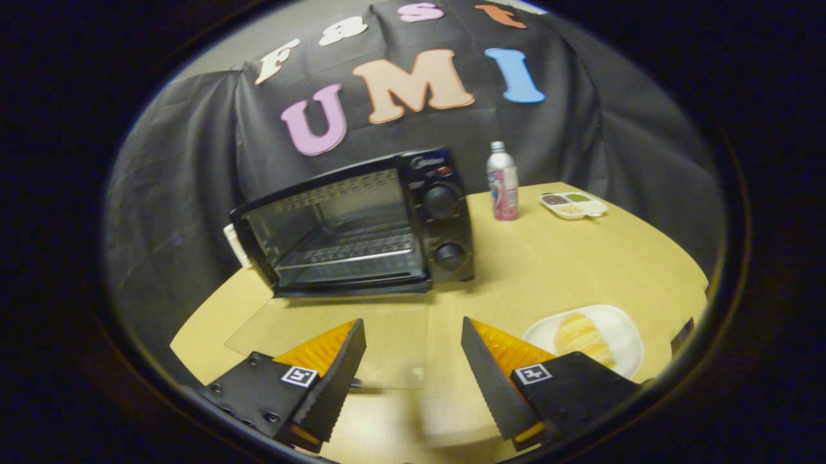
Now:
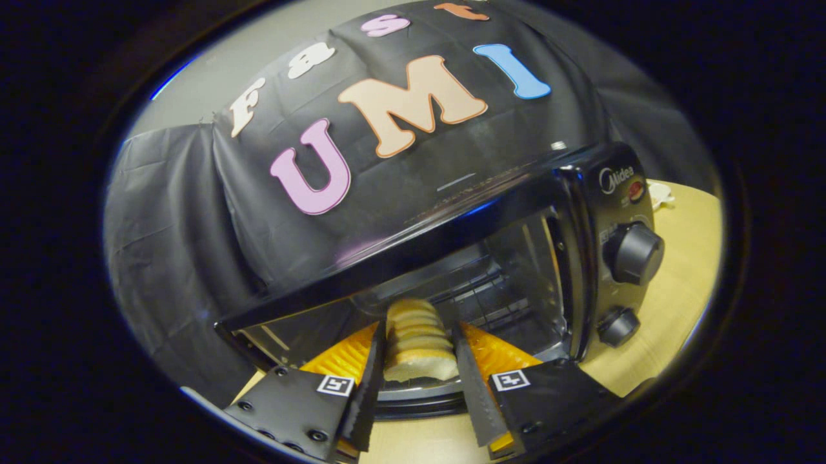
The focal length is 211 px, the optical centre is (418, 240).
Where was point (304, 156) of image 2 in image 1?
[313, 109]
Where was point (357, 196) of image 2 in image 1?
[346, 147]
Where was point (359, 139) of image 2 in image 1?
[360, 105]
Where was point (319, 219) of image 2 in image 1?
[310, 159]
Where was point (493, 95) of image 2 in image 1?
[483, 93]
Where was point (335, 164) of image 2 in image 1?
[335, 119]
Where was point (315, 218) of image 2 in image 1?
[308, 157]
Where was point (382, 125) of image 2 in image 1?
[381, 98]
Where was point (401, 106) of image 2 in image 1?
[400, 86]
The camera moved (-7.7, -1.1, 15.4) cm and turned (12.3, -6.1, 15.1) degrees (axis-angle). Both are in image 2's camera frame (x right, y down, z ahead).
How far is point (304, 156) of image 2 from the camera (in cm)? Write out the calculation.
Same point in image 1: (313, 109)
Lens distortion: too large to triangulate
Depth ~ 52.7 cm
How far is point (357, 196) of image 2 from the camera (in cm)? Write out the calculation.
Same point in image 1: (346, 147)
Lens distortion: too large to triangulate
Depth ~ 55.2 cm
